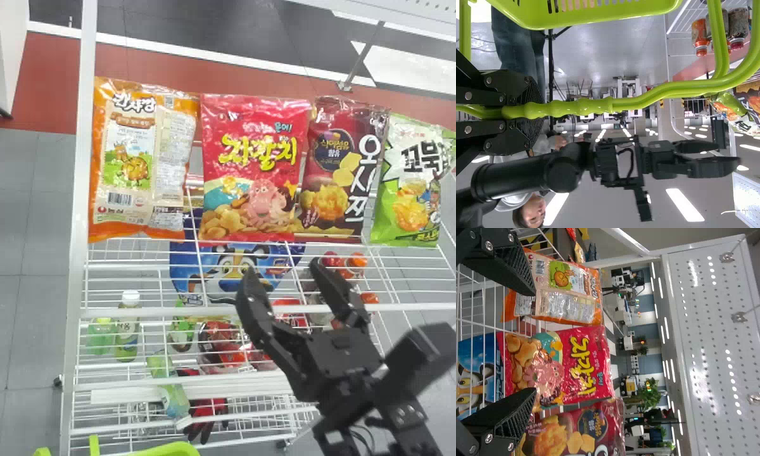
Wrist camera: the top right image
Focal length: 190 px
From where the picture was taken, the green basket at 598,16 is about 34.1 cm away.
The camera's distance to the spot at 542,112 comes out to 15.6 cm.
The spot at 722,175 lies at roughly 28.5 cm from the camera.
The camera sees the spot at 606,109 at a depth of 17.2 cm.
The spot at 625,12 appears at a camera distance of 32.8 cm.
